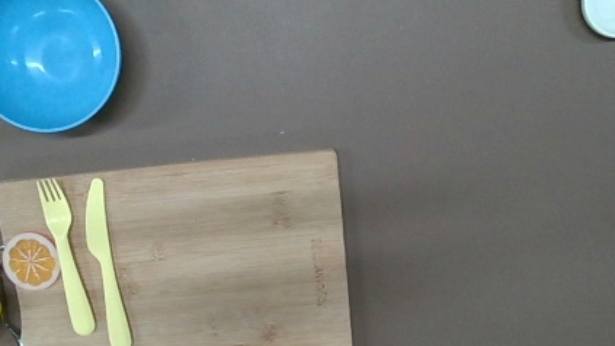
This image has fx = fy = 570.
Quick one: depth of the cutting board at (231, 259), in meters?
About 0.546 meters.

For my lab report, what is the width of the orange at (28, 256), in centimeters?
I'd estimate 5.5 centimeters.

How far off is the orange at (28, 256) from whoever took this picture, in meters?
The depth is 0.544 meters.

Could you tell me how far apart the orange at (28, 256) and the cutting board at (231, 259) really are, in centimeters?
19.7 centimeters or so.

